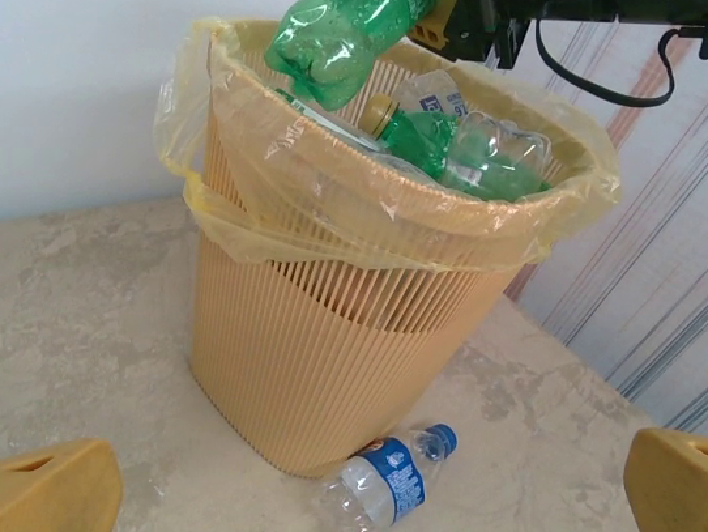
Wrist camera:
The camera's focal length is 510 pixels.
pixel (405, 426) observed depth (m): 0.510
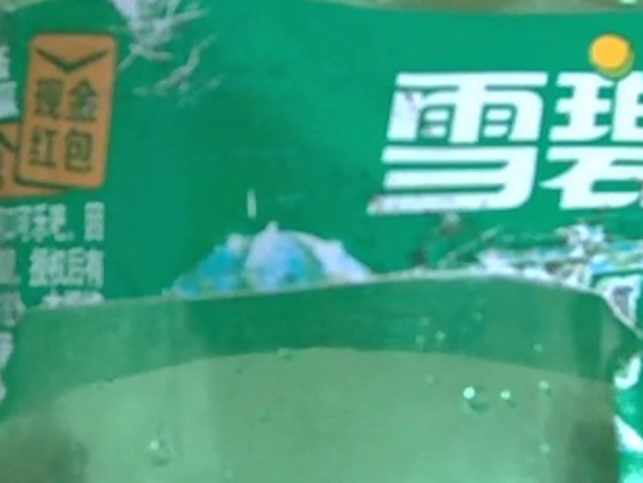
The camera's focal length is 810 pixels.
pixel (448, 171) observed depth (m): 0.057
